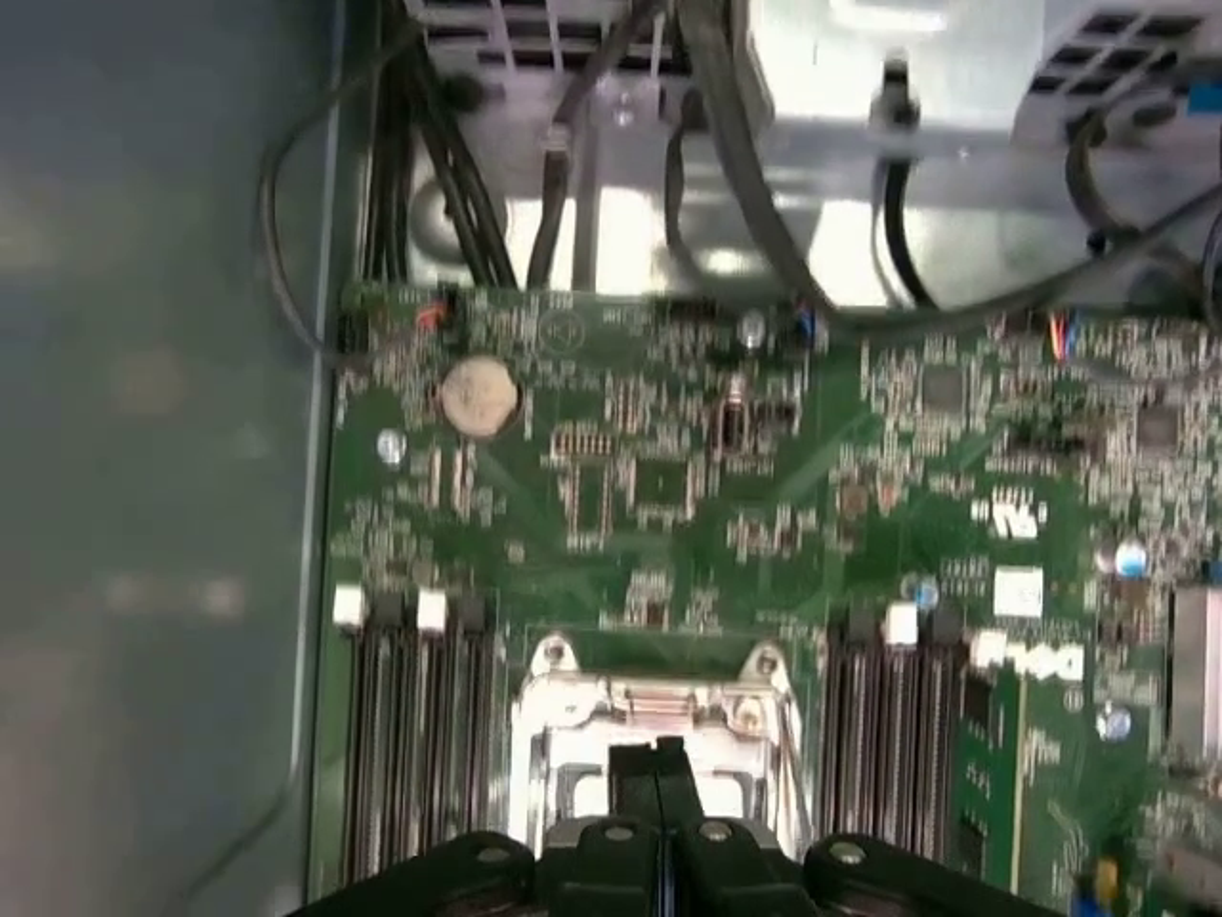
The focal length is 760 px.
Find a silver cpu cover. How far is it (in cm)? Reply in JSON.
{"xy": [739, 726], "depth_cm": 19.3}
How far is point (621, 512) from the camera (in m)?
0.201
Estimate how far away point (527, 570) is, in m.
0.201
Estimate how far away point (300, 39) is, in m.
0.176
